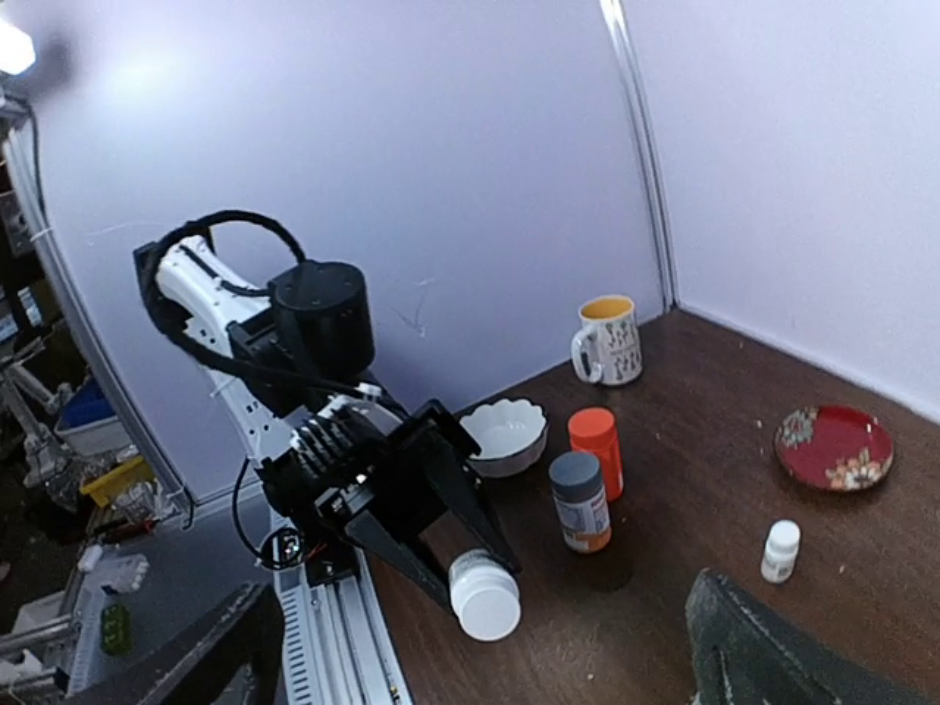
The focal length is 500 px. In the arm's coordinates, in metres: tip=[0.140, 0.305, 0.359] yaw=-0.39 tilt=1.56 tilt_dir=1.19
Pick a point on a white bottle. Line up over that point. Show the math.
White bottle: pixel (782, 547)
Going straight down, the gripper lands: below the picture
Gap right in the picture ≈ 0.203 m
Gap up in the picture ≈ 0.200 m
Picture right, in the arm's axes = (cos(yaw), sin(yaw)) = (cos(-0.39), sin(-0.39)) = (0.925, -0.380)
Picture up, in the arm's axes = (-sin(yaw), cos(yaw)) = (0.380, 0.925)
Move = gap right × picture right + gap up × picture up = 0.203 × (0.925, -0.380) + 0.200 × (0.380, 0.925) = (0.264, 0.108) m
New position = tip + move = (0.140, 0.305) + (0.264, 0.108) = (0.404, 0.413) m
Length of the move = √(0.264² + 0.108²) = 0.285 m
Already lined up (within 0.02 m)? 0.285 ≥ 0.02, so no
